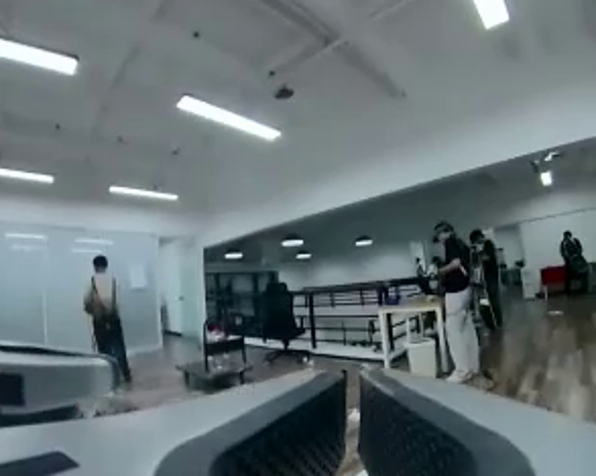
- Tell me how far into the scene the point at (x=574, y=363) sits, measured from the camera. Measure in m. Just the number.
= 2.09
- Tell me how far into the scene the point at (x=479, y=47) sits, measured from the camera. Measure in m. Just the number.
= 2.66
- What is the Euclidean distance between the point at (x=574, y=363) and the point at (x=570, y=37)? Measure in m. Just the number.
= 3.43
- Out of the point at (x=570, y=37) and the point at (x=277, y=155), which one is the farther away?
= point at (x=277, y=155)
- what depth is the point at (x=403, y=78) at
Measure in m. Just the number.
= 3.35
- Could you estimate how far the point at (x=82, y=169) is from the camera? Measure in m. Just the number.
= 5.60
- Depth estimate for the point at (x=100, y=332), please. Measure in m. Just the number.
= 3.91
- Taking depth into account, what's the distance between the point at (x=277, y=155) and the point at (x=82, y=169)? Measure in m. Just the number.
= 4.00
